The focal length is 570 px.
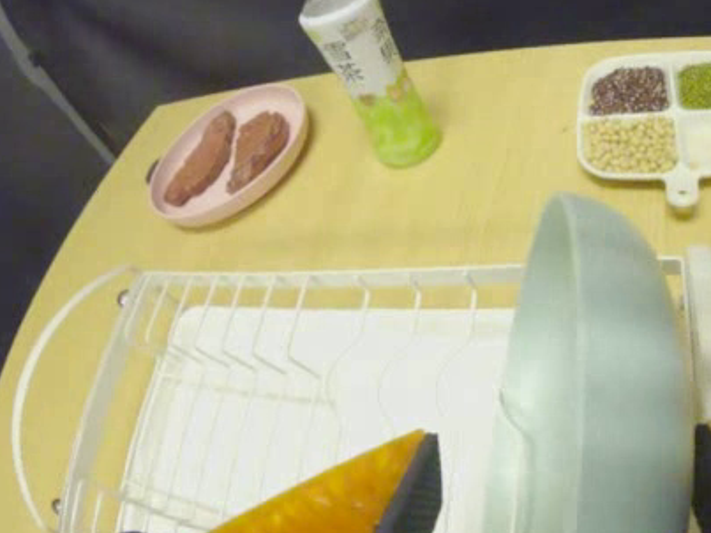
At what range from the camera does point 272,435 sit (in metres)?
0.380

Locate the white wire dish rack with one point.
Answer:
[267, 364]

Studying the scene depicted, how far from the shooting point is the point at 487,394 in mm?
330

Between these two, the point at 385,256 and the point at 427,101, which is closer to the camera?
the point at 385,256

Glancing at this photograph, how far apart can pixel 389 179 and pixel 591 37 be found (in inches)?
13.25

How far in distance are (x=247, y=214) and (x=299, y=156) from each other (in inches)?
3.60

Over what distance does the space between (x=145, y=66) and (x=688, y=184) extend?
86.8 centimetres

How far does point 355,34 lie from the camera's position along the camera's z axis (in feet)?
1.335

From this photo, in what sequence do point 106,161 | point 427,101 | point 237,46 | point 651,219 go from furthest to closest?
point 106,161, point 237,46, point 427,101, point 651,219

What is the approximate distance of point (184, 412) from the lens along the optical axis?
428 mm

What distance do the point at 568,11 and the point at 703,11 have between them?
0.160 meters

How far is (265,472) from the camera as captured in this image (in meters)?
0.364

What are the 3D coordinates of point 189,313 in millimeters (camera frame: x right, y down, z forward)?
(-152, 48, 492)

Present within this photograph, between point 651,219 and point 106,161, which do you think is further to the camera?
point 106,161

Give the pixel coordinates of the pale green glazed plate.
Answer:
(584, 450)

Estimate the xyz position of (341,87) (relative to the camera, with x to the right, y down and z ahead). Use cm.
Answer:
(-2.8, -24.3, 66.3)

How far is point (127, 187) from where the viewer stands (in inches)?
28.73

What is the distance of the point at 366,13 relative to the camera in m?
0.394

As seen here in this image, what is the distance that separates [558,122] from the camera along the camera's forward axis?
0.471 m
